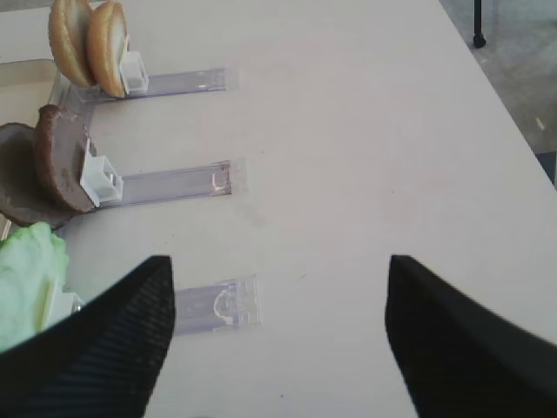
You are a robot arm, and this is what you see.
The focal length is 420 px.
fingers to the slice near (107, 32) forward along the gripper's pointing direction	29 cm.
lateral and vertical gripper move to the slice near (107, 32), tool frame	15 cm to the left / 6 cm up.
